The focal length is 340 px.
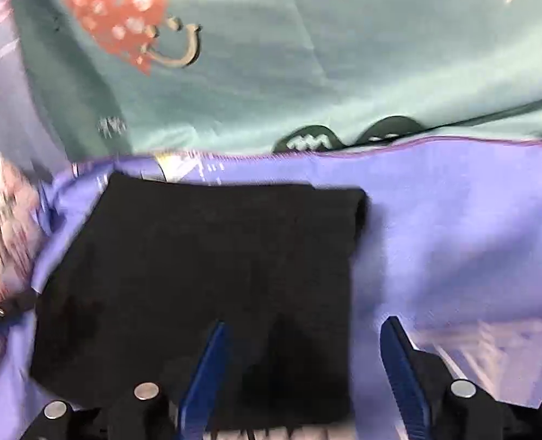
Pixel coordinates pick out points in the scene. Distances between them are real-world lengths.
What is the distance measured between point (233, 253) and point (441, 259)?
5.14 inches

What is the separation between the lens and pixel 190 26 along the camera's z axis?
0.853ft

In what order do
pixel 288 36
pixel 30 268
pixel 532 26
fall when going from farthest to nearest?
pixel 30 268, pixel 288 36, pixel 532 26

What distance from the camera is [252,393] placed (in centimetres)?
15.8

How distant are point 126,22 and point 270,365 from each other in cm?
32.8

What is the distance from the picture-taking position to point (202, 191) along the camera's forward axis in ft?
0.868

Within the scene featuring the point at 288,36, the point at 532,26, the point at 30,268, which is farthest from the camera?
the point at 30,268

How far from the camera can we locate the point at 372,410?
0.146 metres

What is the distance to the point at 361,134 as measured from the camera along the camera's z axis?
27.5 cm

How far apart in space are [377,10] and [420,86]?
0.072 meters

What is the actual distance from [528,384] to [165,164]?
0.371 meters

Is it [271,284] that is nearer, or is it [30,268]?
[271,284]

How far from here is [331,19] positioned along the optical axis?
0.737ft

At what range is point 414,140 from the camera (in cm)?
24.7

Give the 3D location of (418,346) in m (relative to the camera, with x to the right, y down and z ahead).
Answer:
(0.082, 0.071, 0.164)

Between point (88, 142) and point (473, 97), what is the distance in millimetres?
460

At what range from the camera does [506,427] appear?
5.5 cm

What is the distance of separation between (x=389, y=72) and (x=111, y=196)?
277mm

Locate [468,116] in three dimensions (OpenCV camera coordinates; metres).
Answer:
(0.155, -0.087, 0.226)

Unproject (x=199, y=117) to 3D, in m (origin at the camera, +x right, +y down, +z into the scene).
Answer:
(-0.083, -0.118, 0.366)

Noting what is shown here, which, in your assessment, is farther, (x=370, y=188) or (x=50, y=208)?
(x=50, y=208)

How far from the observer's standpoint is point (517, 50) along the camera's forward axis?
179mm

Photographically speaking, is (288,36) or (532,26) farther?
(288,36)
